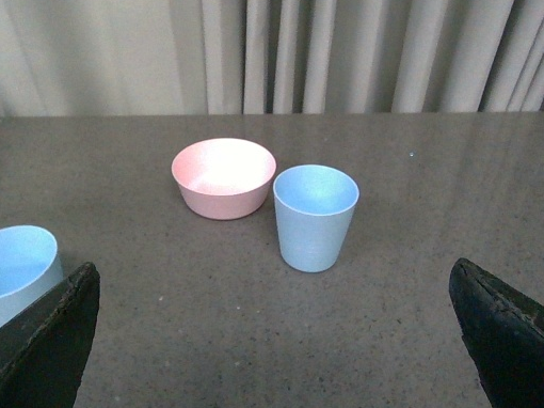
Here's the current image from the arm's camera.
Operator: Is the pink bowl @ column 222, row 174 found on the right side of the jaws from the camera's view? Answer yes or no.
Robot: no
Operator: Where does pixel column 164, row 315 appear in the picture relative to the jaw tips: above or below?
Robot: below
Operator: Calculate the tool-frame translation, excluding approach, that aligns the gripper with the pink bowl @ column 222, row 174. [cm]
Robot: 2.9 cm to the left, 20.1 cm down
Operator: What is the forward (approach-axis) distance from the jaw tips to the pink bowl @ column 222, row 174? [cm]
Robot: 39.8 cm
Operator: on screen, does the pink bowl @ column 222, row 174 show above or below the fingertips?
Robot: above
